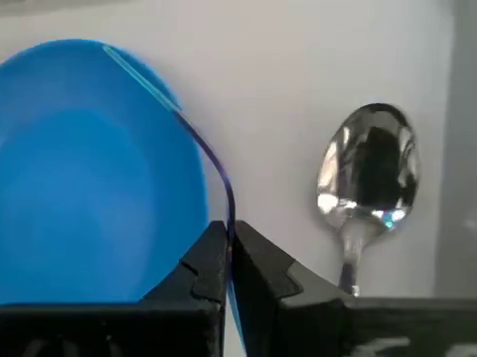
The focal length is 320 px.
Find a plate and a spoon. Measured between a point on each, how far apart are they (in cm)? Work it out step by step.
Plate: pixel (61, 217), depth ≈ 22.4 cm
Spoon: pixel (370, 168), depth ≈ 14.6 cm
Difference across the image ≈ 17.7 cm
Depth difference = 22.4 - 14.6 = 7.8 cm
Distance = sqrt(difference across the image^2 + depth difference^2) = sqrt(17.7^2 + 7.8^2) = 19.3 cm
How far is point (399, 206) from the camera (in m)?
0.144
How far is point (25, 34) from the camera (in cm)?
26.6
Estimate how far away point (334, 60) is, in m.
0.172
